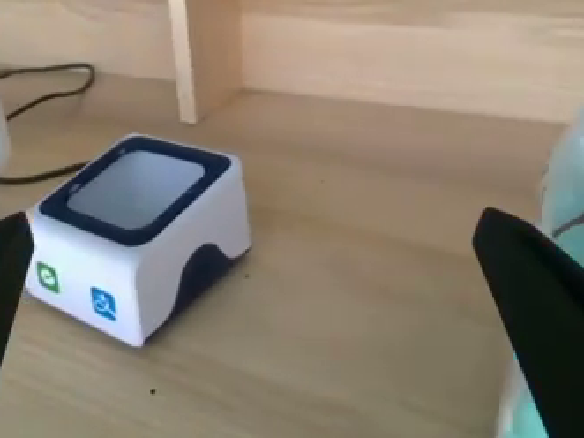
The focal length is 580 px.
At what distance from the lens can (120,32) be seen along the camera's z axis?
658 mm

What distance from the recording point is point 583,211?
0.771 ft

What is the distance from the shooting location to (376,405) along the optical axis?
0.910ft

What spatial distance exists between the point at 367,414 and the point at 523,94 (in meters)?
0.367

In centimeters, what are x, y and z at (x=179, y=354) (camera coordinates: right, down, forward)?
(-6.1, 7.3, 30.2)

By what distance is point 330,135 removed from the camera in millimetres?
536

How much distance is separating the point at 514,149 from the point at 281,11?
251 millimetres

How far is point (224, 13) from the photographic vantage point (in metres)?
0.568

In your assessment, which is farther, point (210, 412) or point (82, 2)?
point (82, 2)

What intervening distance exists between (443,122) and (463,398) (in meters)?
0.320

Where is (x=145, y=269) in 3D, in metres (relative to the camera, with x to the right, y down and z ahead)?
(-0.072, 0.025, 0.276)

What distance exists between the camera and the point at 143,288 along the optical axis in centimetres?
28.0

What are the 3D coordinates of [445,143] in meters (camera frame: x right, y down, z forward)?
(0.128, -0.062, 0.515)

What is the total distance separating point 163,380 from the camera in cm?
28.6

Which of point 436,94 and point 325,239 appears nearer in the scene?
point 325,239

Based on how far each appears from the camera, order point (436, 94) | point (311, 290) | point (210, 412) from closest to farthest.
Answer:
point (210, 412) < point (311, 290) < point (436, 94)

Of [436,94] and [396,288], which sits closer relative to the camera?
[396,288]

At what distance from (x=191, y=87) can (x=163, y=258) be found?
293 millimetres

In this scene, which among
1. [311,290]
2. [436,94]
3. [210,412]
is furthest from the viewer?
[436,94]

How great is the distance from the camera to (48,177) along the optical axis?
48.5cm

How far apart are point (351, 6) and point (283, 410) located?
400 mm

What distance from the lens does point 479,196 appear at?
44.2 cm

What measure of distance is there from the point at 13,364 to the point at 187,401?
3.97 inches
